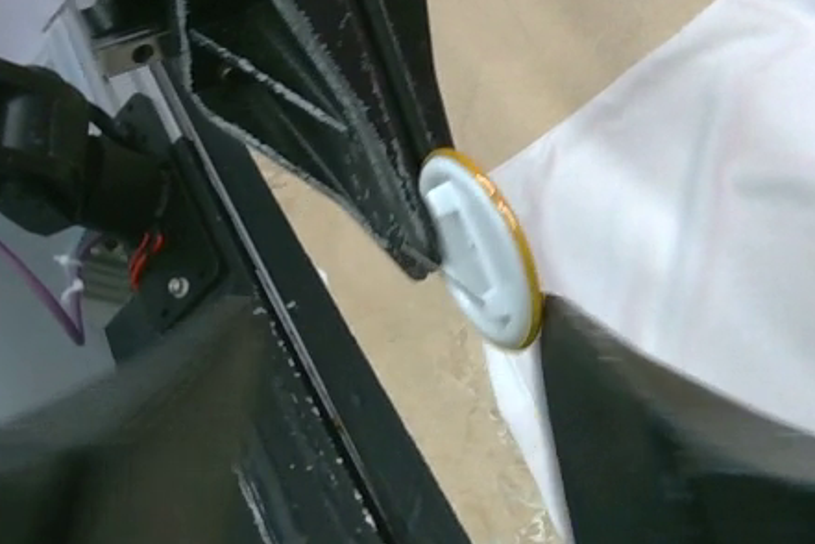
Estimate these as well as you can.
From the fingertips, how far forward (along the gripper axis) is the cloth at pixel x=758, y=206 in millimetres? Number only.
120
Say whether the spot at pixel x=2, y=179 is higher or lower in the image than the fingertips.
higher
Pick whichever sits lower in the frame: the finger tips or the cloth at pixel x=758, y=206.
the finger tips
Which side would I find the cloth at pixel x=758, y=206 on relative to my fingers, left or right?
right
